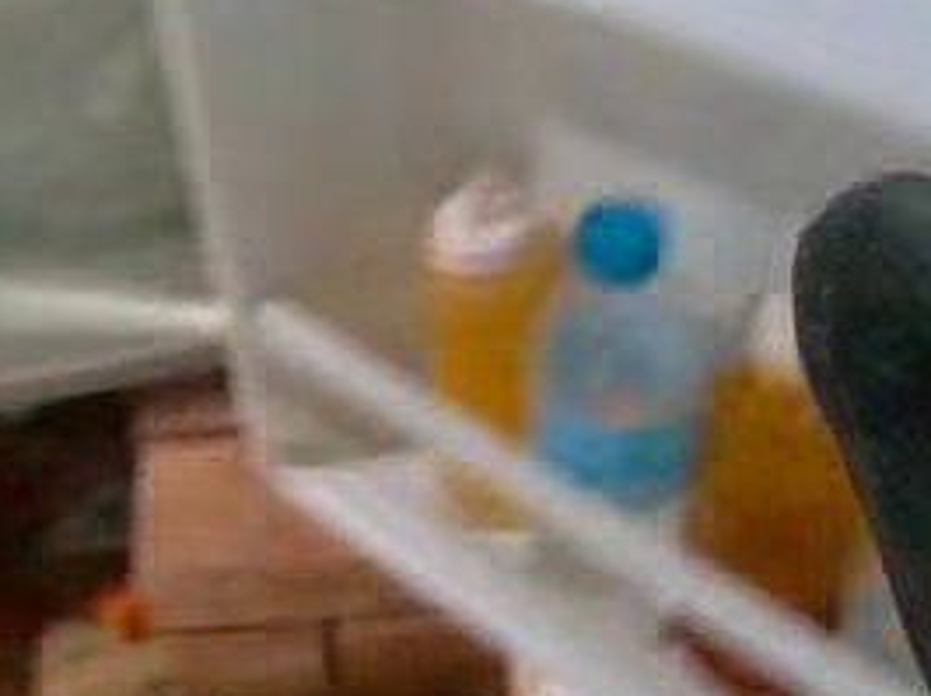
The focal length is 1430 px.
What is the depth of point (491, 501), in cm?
55.9
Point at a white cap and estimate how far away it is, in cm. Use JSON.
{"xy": [488, 218], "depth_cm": 53.4}
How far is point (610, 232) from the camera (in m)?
0.469
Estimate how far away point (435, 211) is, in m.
0.578
